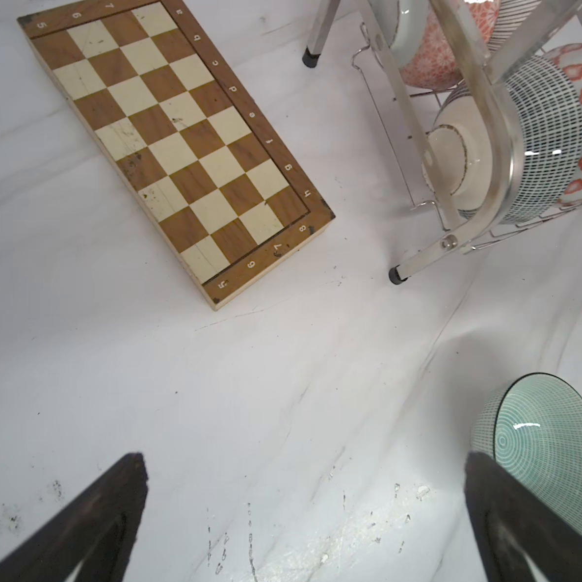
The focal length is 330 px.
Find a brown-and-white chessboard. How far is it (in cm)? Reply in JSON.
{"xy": [214, 176], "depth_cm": 25.3}
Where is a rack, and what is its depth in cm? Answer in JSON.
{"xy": [486, 68], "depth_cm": 18.1}
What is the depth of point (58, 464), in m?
0.212
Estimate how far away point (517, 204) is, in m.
0.231
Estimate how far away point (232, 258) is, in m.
0.243
